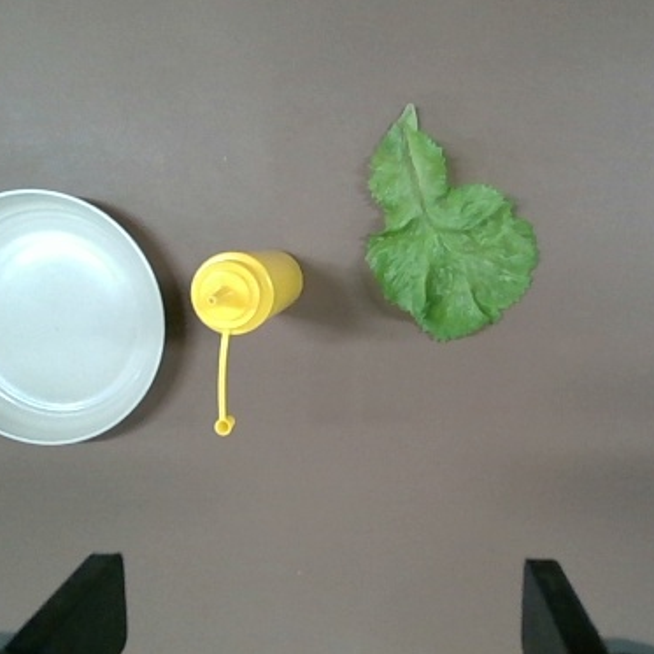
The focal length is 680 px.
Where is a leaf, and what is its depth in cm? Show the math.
Pixel: (453, 255)
Endpoints: (371, 173), (507, 307)
Size in the image = sqrt((507 - 371)^2 + (307 - 173)^2) = 191 px
Physical size: about 14.2 cm
Distance from the camera = focal length * physical size / size in the image = 680 * 14.2 / 191 = 50.6 cm
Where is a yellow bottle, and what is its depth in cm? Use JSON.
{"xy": [239, 288], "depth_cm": 37.6}
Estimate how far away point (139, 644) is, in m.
0.580
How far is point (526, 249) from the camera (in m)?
0.502
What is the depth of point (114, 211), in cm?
52.8
